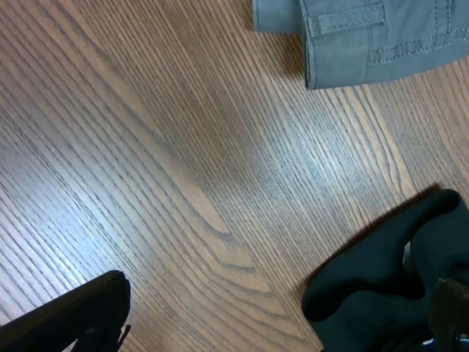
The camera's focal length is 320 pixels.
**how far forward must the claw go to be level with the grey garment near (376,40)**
About 13.6 cm

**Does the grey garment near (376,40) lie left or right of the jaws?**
Right

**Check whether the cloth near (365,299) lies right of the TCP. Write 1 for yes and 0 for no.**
1

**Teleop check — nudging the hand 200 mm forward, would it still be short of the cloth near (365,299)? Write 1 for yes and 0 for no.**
0

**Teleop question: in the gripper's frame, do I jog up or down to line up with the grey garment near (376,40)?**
Up

